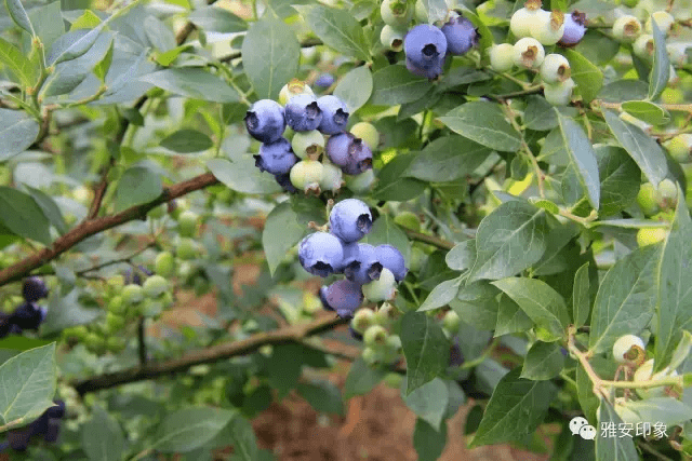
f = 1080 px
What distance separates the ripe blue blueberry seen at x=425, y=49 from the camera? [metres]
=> 0.39 m
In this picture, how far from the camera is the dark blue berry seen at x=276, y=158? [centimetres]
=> 38 cm
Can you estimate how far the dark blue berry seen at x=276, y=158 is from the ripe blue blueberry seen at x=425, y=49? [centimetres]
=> 7 cm
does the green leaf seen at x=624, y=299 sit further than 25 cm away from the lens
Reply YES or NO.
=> YES
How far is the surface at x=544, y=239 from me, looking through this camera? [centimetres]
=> 38 cm
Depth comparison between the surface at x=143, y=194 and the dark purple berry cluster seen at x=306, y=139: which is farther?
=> the surface at x=143, y=194
